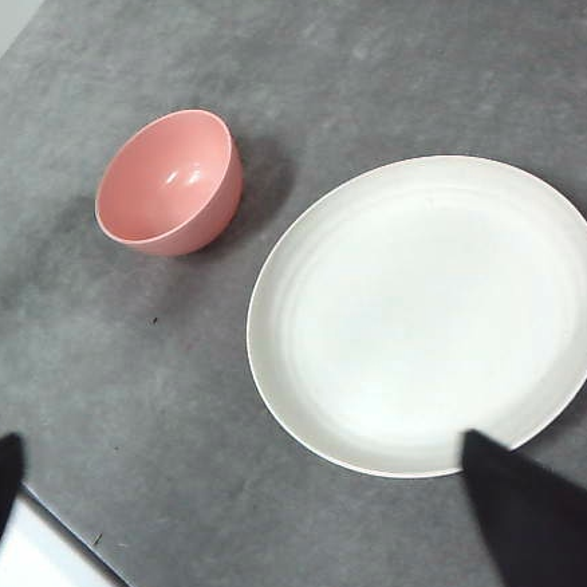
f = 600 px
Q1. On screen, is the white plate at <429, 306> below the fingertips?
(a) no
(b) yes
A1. a

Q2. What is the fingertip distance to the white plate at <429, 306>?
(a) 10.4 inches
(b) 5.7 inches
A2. a

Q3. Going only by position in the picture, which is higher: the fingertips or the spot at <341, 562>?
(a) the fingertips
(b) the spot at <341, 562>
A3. a

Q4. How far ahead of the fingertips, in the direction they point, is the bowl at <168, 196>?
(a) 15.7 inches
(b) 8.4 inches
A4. a

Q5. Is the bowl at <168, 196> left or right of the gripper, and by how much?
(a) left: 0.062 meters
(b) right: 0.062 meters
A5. a

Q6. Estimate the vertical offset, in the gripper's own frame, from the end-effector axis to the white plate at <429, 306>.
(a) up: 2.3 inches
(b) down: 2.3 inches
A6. b

